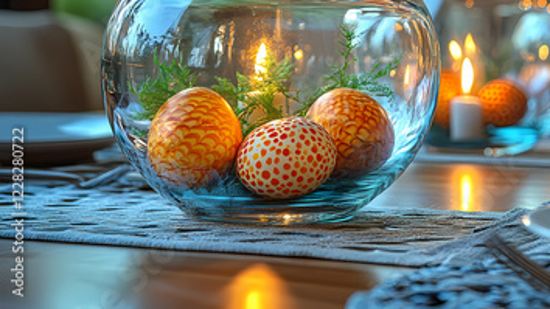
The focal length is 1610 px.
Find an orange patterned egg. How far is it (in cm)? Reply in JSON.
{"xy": [193, 138], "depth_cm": 96.0}
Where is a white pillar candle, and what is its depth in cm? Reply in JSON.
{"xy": [466, 109], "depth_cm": 142.6}
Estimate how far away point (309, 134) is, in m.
0.966
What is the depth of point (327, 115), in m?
0.991
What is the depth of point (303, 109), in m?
1.005
